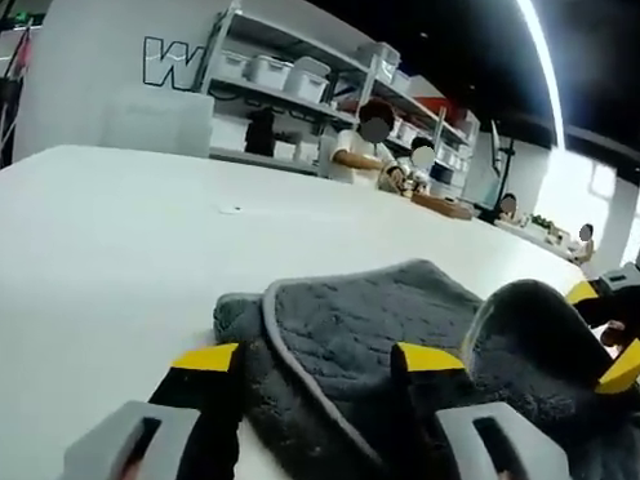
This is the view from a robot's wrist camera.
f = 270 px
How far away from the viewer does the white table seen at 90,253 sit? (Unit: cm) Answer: around 17.4 cm
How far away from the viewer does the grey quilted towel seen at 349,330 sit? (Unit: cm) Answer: around 17.4 cm
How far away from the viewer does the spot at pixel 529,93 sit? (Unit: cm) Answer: around 271.4 cm
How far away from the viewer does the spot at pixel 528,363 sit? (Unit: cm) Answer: around 11.2 cm
